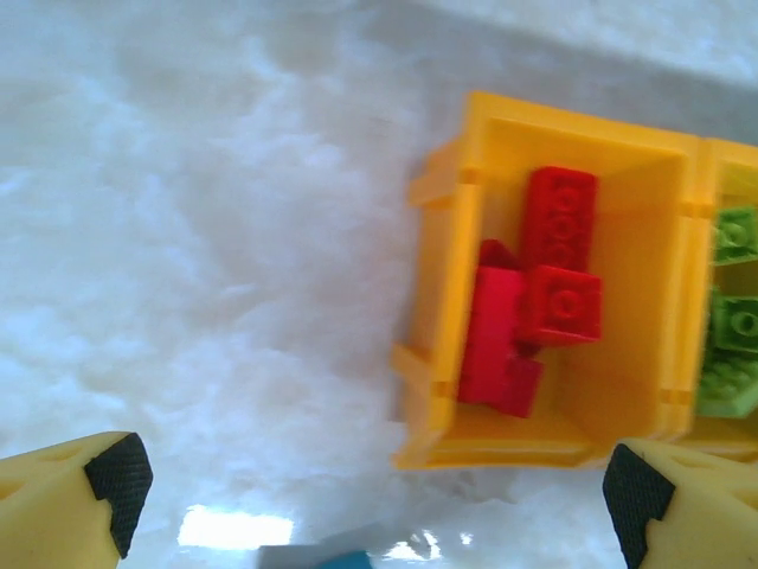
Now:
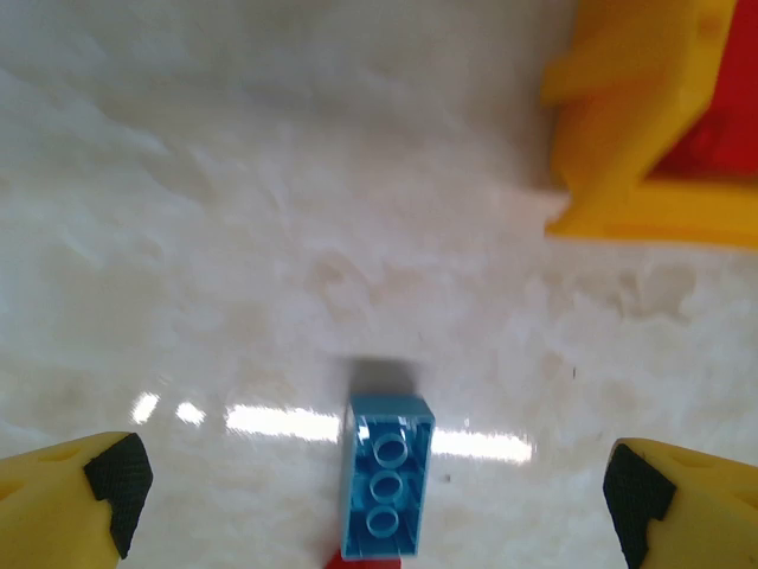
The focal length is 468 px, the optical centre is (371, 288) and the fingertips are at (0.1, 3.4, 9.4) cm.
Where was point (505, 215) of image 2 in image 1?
[369, 439]
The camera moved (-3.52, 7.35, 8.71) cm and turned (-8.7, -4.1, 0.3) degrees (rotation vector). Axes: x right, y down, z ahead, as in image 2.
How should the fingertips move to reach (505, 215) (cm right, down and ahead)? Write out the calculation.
Match in image 1: (369, 439)
Lens distortion: small
Without the rotation = (369, 439) rotated by (8.7, 4.1, -0.3) degrees = (403, 364)
Disparity in y = 364 - 215 = 149 px
Pixels from centre = 364 - 288 = 76 px
Depth = (focal length * move down - pixels from centre * move ahead) / disparity = (468 * 7.35 - 76 * 8.71) / 149 = (3439.8 - 661.96) / 149 = 2777.84 / 149 = 18.6 cm
Right of the camera = (x - centre x) * depth / focal length = (505 - 371) * 18.6 / 468 = 5.3 cm
Down from the camera = (y - centre y) * depth / focal length = (215 - 288) * 18.6 / 468 = -2.9 cm
Offset = (right, down, depth) - fingertips = (5.3, -2.9, 18.6) - (0.1, 3.4, 9.4) = (5.2, -6.3, 9.2) cm
Between the fingers? no
